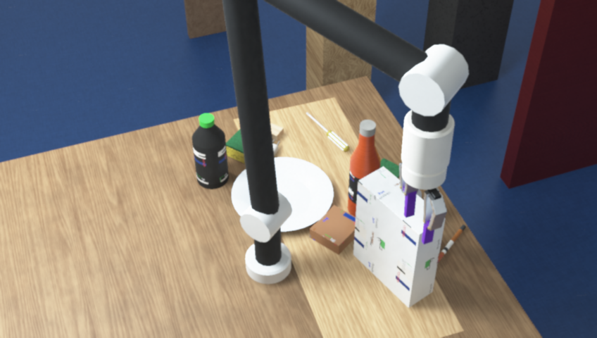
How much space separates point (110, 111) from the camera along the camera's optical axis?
337.3cm

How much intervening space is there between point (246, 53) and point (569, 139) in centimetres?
199.0

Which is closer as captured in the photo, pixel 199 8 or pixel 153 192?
pixel 153 192

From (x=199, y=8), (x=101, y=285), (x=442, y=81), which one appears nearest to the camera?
(x=442, y=81)

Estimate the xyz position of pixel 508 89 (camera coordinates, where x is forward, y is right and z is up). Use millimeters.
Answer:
(3457, 851, 321)

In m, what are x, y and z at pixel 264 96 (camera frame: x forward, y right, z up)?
(1.351, -0.054, 0.115)

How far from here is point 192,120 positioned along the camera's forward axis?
6.445 ft

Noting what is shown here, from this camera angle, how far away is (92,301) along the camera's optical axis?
1604 millimetres

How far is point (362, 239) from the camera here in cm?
161.7

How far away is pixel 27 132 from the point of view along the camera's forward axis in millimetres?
3287

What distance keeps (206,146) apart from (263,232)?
283 millimetres

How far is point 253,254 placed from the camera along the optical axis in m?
1.638

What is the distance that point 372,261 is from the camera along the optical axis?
1627mm

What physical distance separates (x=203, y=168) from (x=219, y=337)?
1.254ft

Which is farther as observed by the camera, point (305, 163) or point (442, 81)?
point (305, 163)

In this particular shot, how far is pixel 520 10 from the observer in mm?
3849

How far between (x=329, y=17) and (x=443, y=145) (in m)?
0.235

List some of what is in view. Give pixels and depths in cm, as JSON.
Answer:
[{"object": "screwdriver", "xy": [333, 136], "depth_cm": 189.9}, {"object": "pen", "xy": [451, 242], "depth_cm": 169.1}]
